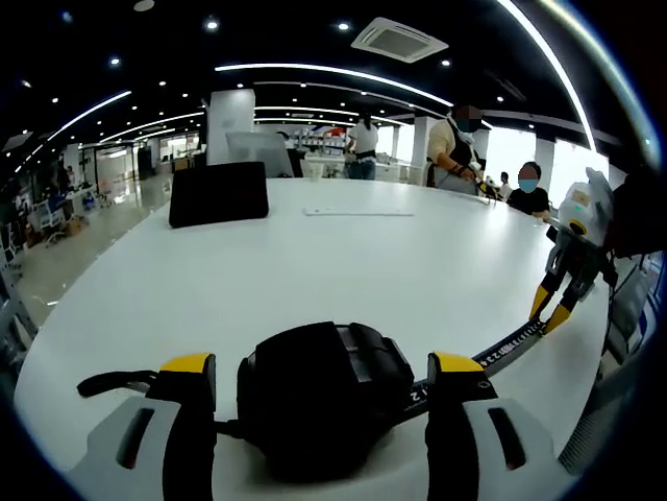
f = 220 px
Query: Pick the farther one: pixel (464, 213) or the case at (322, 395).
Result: pixel (464, 213)
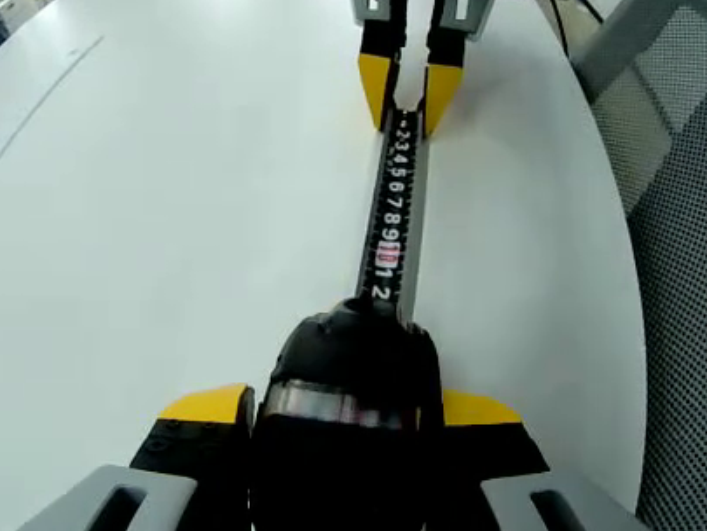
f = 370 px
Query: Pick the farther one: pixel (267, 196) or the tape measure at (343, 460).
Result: pixel (267, 196)
